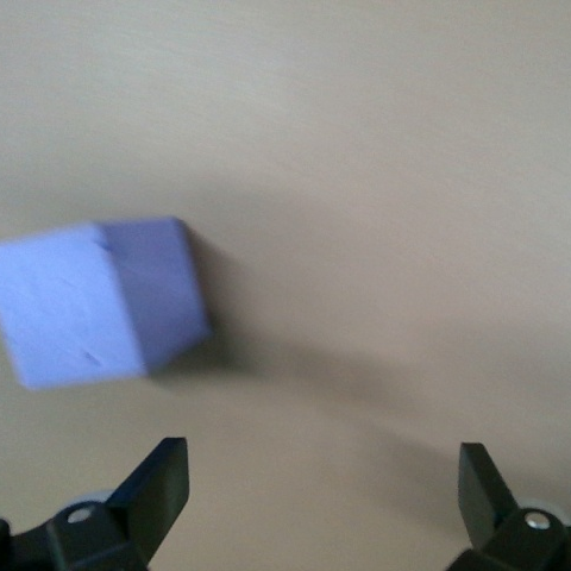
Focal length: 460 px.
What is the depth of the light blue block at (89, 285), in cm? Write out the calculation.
Physical span ≈ 5.9 cm
Edges: (77, 226), (109, 377)
Apparent span = √((109 − 77)² + (377 − 226)²) = 154 px
Depth = focal length × physical span / apparent span = 460 × 5.9 / 154 = 17.6 cm
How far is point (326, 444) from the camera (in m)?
0.239
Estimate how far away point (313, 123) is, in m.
0.213
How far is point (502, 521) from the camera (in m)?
0.111
